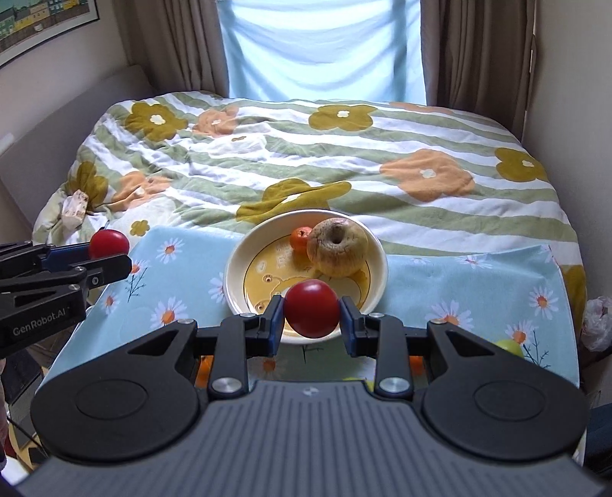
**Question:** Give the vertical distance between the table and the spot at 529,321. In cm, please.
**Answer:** Around 0.0 cm.

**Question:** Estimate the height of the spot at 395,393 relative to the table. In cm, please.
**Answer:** Around 24.1 cm.

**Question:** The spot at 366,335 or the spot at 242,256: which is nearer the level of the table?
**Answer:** The spot at 242,256.

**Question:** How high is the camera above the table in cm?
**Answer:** Around 30.7 cm.

